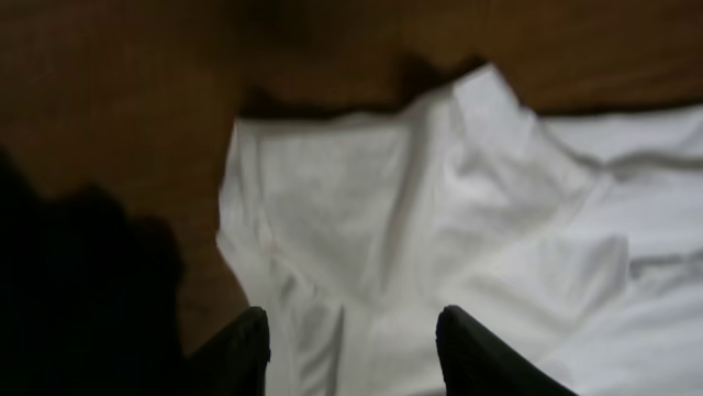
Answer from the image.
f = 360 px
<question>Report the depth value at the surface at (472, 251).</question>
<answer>about 0.226 m</answer>
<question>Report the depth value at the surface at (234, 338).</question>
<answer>about 0.073 m</answer>
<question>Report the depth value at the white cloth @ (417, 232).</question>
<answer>about 0.222 m</answer>
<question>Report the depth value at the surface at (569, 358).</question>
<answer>about 0.244 m</answer>
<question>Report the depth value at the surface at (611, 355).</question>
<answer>about 0.245 m</answer>
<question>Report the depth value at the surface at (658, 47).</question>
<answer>about 0.212 m</answer>
